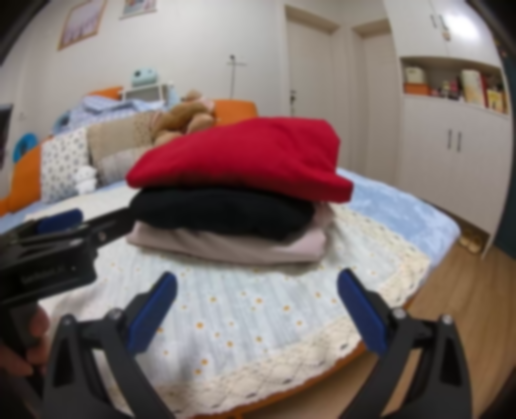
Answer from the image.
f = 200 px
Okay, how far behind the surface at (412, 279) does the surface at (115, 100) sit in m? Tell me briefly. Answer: I'd say 0.70 meters.
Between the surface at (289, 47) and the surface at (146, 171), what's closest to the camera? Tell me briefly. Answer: The surface at (146, 171) is nearer the lens.
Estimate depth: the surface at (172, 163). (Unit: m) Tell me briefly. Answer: Maybe 0.23 meters.
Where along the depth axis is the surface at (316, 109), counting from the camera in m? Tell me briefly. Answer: The depth is 1.79 meters.
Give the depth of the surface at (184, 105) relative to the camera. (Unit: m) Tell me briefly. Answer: Looks like 0.87 meters.
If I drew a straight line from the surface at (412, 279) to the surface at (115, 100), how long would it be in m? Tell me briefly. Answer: ~1.58 meters
